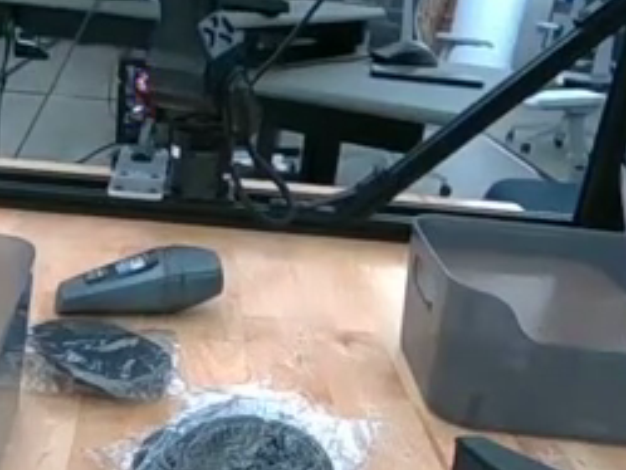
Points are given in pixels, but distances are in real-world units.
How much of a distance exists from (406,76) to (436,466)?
3.237 feet

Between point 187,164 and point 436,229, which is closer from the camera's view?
point 436,229

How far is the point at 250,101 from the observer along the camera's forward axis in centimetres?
74.2

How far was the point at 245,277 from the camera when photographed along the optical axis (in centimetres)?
65.3

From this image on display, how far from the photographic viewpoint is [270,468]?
0.368 meters

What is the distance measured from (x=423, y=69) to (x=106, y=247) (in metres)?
0.889

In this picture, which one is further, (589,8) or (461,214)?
(461,214)

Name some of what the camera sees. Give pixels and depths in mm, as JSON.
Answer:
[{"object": "small dark bottle", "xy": [142, 282], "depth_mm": 544}]

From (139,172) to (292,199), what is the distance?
155mm

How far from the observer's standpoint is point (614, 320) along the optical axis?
603 mm

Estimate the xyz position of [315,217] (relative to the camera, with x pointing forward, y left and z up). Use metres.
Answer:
(0.790, 0.001, 0.015)

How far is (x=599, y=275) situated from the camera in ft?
1.940

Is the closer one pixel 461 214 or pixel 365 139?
pixel 461 214

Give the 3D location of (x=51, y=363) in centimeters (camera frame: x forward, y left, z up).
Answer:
(45.4, 15.2, -7.4)

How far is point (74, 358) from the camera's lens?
0.453 m

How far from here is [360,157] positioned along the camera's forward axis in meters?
1.270

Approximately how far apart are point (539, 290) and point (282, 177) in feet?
1.018

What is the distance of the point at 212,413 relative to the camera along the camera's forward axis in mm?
398
